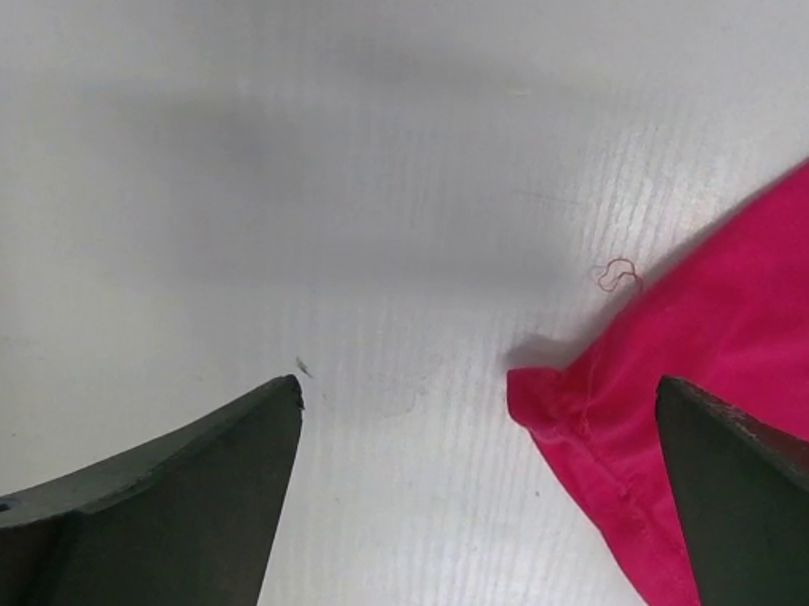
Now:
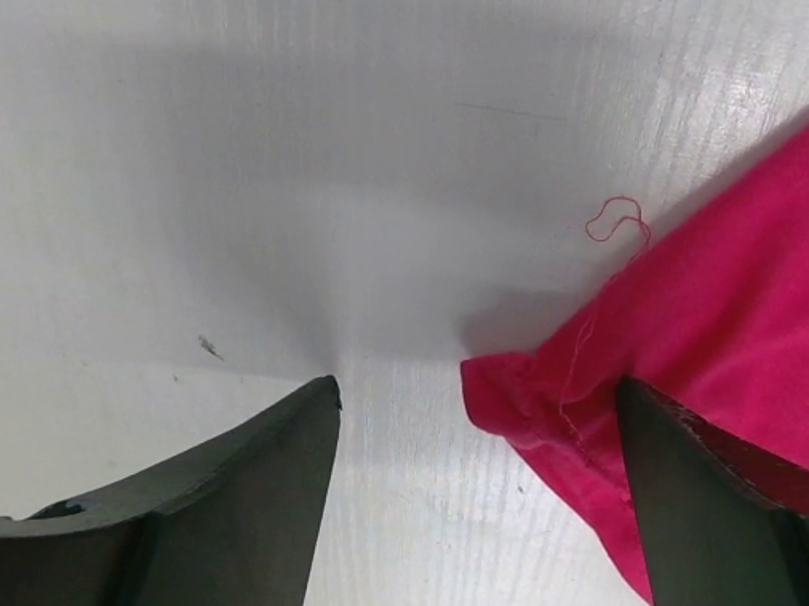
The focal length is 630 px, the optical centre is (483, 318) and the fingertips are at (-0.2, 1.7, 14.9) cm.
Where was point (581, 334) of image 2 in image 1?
[595, 357]
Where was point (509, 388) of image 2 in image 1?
[543, 394]
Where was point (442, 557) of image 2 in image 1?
[468, 558]
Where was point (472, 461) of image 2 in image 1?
[500, 468]
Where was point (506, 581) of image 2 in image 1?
[520, 582]
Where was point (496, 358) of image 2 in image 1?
[535, 371]
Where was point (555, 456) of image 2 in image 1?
[570, 453]
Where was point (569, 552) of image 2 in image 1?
[575, 552]
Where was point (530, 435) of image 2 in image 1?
[553, 431]
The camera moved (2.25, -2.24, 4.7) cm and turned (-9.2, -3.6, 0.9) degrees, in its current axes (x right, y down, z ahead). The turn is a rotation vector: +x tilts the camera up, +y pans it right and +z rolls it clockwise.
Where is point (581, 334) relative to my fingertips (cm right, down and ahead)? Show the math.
Same point in image 1: (595, 357)
Lens distortion: small
Corrected for the turn = (595, 357) rotated by (9.2, 3.6, -0.9) degrees = (637, 253)
Disparity in y = 253 - 334 = -81 px
Pixels from centre = 253 - 318 = -65 px
Depth = (focal length * move down - pixels from centre * move ahead) / disparity = (630 * (-2.24) - (-65) * 4.7) / (-81) = (-1411.2 - (-305.5)) / (-81) = -1105.7 / (-81) = 13.7 cm
Right of the camera = (x - centre x) * depth / focal length = (581 - 483) * 13.7 / 630 = 2.1 cm
Down from the camera = (y - centre y) * depth / focal length = (334 - 318) * 13.7 / 630 = 0.3 cm
From the fingertips = (right, down, depth) - fingertips = (2.1, 0.3, 13.7) - (-0.2, 1.7, 14.9) = (2.3, -1.4, -1.2) cm
If I closed now, would that point be between the fingertips? no
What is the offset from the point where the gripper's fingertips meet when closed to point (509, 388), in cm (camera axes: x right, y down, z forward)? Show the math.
Same point in image 1: (543, 394)
Lens distortion: small
Corrected for the turn = (543, 394) rotated by (9.2, 3.6, -0.9) degrees = (583, 291)
Disparity in y = 291 - 388 = -97 px
Pixels from centre = 291 - 318 = -27 px
Depth = (focal length * move down - pixels from centre * move ahead) / disparity = (630 * (-2.24) - (-27) * 4.7) / (-97) = (-1411.2 - (-126.9)) / (-97) = -1284.3 / (-97) = 13.2 cm
Right of the camera = (x - centre x) * depth / focal length = (509 - 483) * 13.2 / 630 = 0.5 cm
Down from the camera = (y - centre y) * depth / focal length = (388 - 318) * 13.2 / 630 = 1.5 cm
From the fingertips = (right, down, depth) - fingertips = (0.5, 1.5, 13.2) - (-0.2, 1.7, 14.9) = (0.7, -0.2, -1.7) cm
If I closed now, would that point be between the fingertips? maybe
